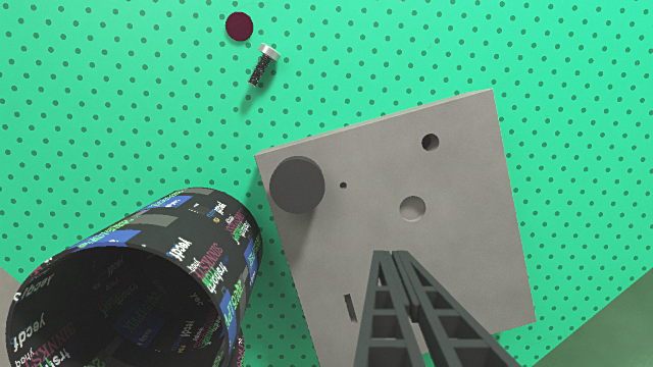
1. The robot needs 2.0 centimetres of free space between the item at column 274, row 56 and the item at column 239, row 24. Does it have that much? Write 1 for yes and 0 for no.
0
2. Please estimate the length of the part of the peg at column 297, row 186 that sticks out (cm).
2.0
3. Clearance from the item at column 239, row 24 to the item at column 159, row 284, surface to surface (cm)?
10.5
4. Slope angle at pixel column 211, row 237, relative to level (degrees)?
90
